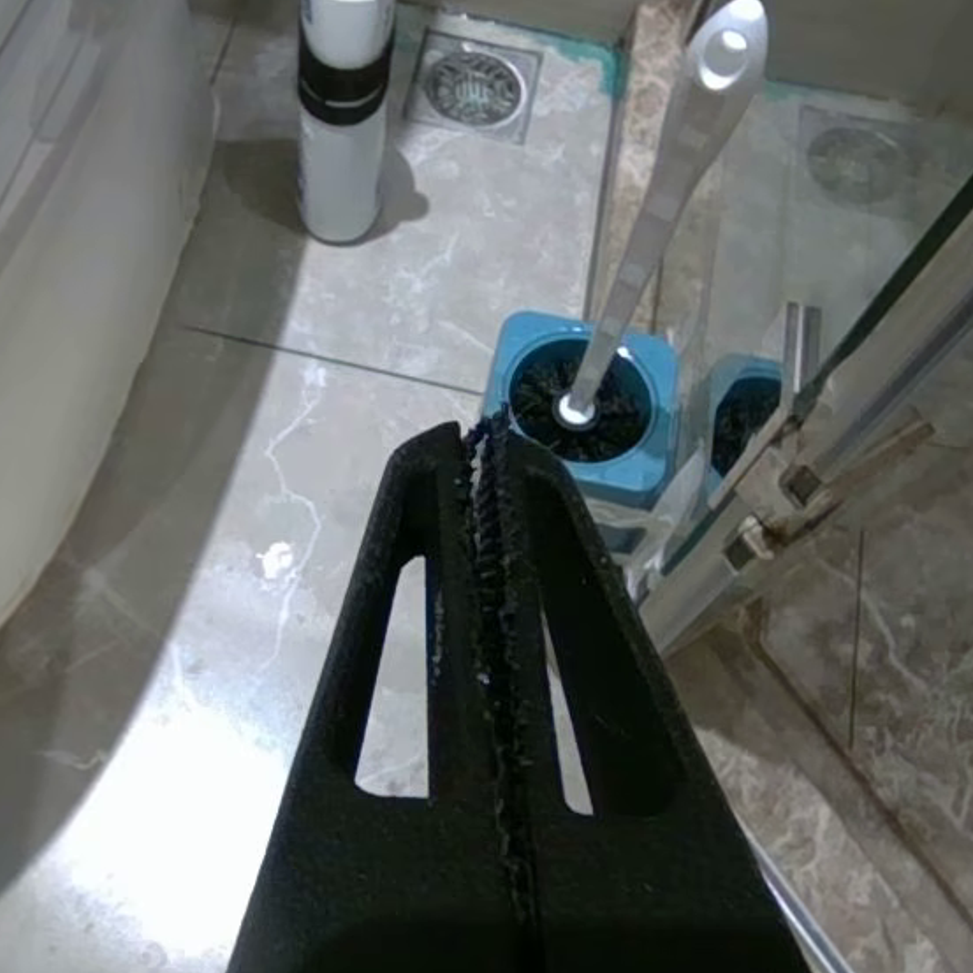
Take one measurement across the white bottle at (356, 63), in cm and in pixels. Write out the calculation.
Physical size ≈ 5.5 cm
Edge pixels: (300, 58), (389, 66)
Size in the image = √((389 - 300)² + (66 - 58)²) = 89 px
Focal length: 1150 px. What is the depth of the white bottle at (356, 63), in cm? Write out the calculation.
Distance from the camera = focal length × physical size / size in the image = 1150 × 5.5 / 89 = 71.1 cm
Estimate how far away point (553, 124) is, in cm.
91.2
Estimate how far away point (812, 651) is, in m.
0.717
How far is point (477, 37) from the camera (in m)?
0.939
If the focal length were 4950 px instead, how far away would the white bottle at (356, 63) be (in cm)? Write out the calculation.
Distance from the camera = focal length × physical size / size in the image = 4950 × 5.5 / 89 = 305.9 cm
